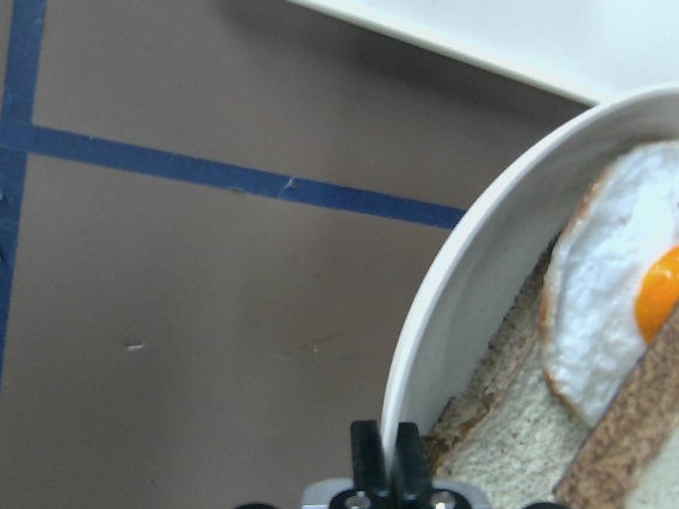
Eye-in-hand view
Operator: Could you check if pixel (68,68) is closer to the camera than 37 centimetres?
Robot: Yes
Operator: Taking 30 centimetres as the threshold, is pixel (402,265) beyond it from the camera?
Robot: No
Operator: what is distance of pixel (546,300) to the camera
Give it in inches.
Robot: 7.4 inches
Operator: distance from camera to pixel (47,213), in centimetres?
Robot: 20.6 centimetres
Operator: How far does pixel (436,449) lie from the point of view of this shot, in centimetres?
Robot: 18.2 centimetres
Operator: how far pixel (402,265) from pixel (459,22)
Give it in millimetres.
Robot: 106 millimetres
